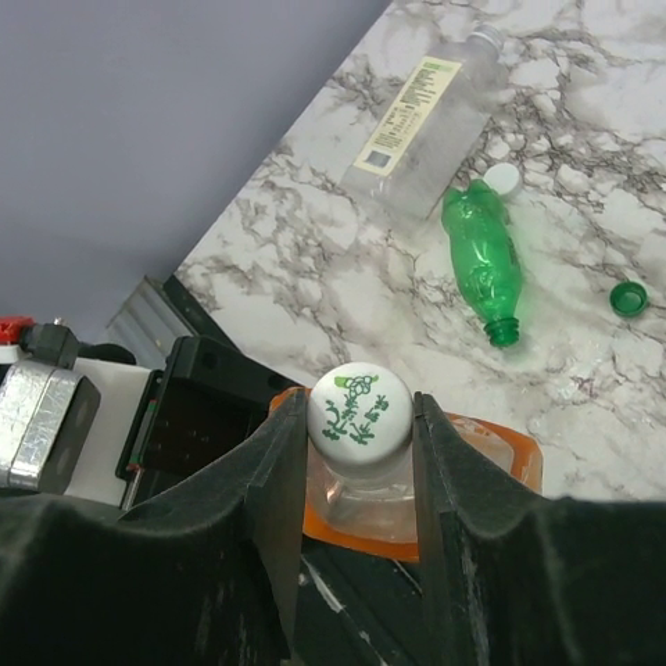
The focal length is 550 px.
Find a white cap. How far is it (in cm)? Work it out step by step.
Location: (360, 403)
Edges: (360, 362), (360, 477)
Apparent size = 477 - 362 = 115 px
Actual size ~ 3.0 cm
Distance from the camera = focal length * actual size / apparent size = 550 * 3.0 / 115 = 14.3 cm
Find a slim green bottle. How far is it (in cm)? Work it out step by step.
Location: (473, 214)
Edges: (467, 188), (506, 346)
Apparent size = sqrt((506 - 467)**2 + (346 - 188)**2) = 163 px
Actual size ~ 15.5 cm
Distance from the camera = focal length * actual size / apparent size = 550 * 15.5 / 163 = 52.3 cm
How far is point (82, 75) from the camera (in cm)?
58.1
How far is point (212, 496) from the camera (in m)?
0.081
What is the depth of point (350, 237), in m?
0.636
